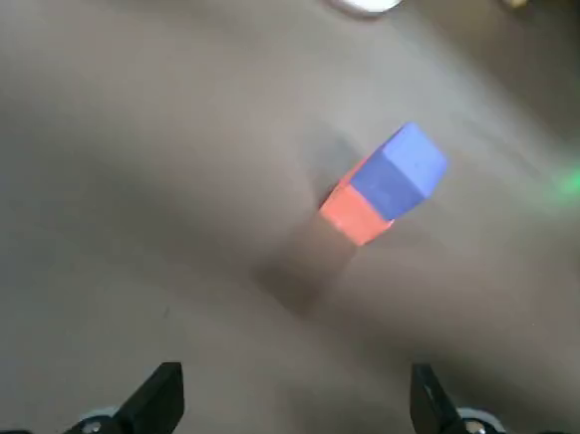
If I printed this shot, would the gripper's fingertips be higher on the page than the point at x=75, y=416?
Yes.

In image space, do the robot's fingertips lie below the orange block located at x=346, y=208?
Yes.

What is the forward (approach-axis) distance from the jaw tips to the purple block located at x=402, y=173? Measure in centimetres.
19.7 centimetres.

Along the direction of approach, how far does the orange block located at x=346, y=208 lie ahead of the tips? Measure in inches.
10.5 inches.

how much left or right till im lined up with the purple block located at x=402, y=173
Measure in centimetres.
Right 7.6 centimetres.

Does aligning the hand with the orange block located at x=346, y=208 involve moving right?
Yes.

